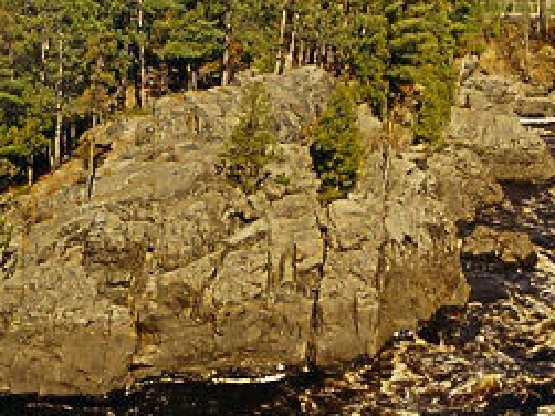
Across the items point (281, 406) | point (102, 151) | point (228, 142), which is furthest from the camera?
point (102, 151)

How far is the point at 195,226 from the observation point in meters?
52.9

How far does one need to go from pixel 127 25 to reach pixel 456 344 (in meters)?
35.8

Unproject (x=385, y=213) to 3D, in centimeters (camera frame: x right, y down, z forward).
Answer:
(575, 27, 5783)

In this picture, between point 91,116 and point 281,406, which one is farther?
point 91,116

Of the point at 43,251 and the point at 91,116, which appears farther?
the point at 91,116

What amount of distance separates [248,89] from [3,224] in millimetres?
19247

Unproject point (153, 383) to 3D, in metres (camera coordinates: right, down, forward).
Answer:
(-5.76, 8.12, 49.26)

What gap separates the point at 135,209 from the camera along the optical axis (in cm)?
5303

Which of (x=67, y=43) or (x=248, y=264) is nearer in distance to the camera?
(x=248, y=264)

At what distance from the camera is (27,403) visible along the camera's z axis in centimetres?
4702

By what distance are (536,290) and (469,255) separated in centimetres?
708

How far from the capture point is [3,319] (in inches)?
1913

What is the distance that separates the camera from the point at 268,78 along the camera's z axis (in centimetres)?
7398

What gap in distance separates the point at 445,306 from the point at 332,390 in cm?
1237

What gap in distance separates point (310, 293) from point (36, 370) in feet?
45.3

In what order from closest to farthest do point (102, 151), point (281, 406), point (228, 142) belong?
point (281, 406) → point (228, 142) → point (102, 151)

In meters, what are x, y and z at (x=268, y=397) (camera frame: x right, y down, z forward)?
(-0.45, 8.44, 48.15)

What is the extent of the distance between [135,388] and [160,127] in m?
21.5

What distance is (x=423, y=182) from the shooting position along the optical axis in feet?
225

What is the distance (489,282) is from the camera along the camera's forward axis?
210 feet

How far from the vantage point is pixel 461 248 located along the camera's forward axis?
67819mm

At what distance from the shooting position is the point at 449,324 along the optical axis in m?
56.7
